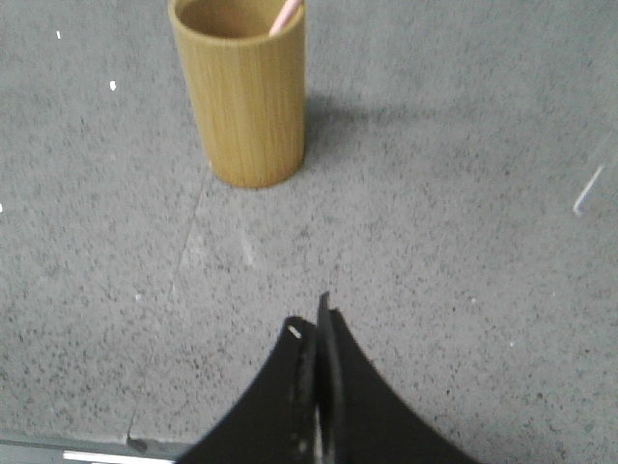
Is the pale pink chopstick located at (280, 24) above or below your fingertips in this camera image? Above
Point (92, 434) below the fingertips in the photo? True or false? True
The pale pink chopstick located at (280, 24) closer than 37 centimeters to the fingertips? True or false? True
